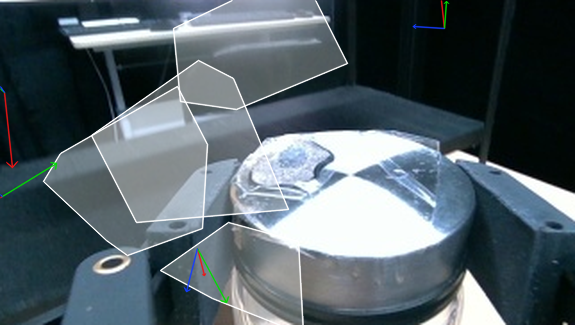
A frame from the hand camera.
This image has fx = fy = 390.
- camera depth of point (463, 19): 4.5 ft
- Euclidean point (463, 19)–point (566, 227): 5.0 ft
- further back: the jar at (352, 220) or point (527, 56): point (527, 56)
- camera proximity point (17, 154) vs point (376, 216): point (376, 216)
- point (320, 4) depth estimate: 8.5 ft
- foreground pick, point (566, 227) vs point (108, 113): point (566, 227)
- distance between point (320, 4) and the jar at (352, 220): 9.0 ft
